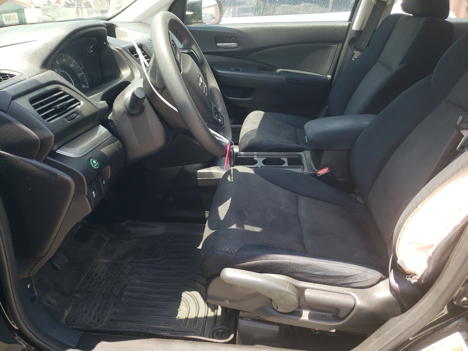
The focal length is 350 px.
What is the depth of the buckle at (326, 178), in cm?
119.6
